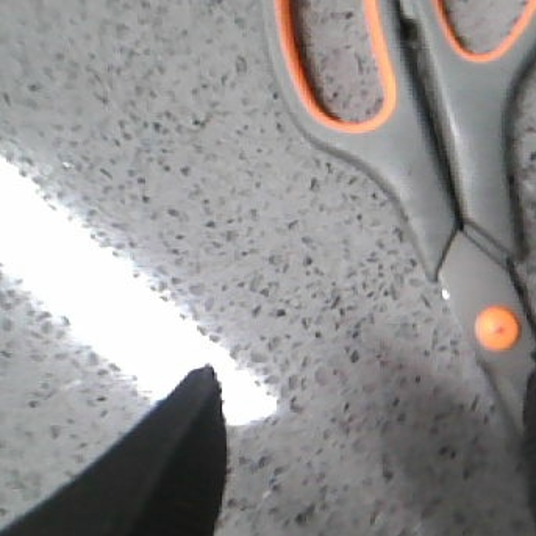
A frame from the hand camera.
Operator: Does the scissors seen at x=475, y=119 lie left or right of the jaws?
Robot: Right.
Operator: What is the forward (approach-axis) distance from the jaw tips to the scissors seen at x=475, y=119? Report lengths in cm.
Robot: Approximately 8.1 cm.
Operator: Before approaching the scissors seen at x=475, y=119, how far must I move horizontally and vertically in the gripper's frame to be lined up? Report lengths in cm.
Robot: Right by 2.3 cm; up by 2.7 cm.
